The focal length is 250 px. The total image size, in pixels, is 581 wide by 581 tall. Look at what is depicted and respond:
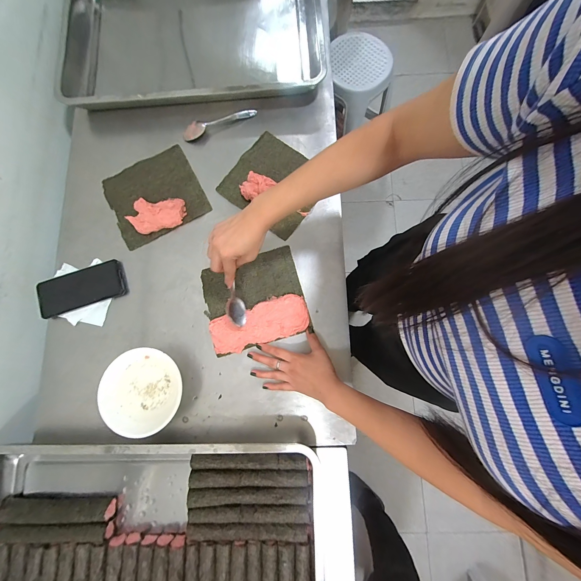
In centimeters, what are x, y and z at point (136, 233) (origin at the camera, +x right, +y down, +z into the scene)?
(-32.6, -12.1, 53.9)

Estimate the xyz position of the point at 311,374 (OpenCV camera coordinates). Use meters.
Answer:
(0.036, 0.143, 0.436)

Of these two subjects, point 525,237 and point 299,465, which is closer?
point 525,237

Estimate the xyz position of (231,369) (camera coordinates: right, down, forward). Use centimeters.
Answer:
(-11.4, 15.3, 49.2)

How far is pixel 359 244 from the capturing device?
53.39 inches

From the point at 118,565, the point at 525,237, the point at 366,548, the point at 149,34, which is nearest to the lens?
the point at 525,237

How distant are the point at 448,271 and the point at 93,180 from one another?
0.709 metres

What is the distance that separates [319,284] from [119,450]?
1.490ft

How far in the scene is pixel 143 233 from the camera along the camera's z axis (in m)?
0.536

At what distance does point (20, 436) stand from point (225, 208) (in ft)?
2.001

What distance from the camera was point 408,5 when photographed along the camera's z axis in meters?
1.577

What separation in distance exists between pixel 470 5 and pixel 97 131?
2.309 metres

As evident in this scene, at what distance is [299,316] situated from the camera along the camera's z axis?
19.66 inches

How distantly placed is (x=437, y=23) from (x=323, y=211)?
6.991 ft

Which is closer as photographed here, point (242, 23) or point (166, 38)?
point (242, 23)

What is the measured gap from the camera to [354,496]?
3.545ft

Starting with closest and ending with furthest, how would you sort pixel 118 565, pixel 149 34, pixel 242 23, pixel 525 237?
pixel 525 237
pixel 118 565
pixel 242 23
pixel 149 34

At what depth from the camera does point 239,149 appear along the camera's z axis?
57.2 cm

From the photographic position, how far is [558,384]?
14.0 centimetres

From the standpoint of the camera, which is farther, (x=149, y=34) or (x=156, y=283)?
(x=149, y=34)

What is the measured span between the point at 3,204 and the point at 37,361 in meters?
0.317

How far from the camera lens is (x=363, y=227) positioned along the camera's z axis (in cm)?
140.8

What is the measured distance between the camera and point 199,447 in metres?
0.427
